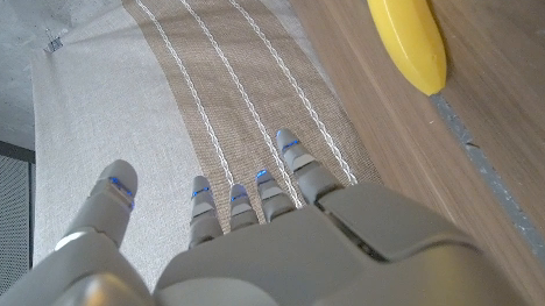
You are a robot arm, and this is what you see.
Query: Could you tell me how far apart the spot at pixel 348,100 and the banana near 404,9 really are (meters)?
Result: 0.290
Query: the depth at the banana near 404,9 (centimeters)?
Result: 21.3
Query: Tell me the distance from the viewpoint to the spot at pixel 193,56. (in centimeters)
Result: 67.6
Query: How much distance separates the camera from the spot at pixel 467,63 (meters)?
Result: 0.208
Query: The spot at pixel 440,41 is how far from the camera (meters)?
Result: 0.220
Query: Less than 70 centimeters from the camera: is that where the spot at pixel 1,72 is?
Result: no
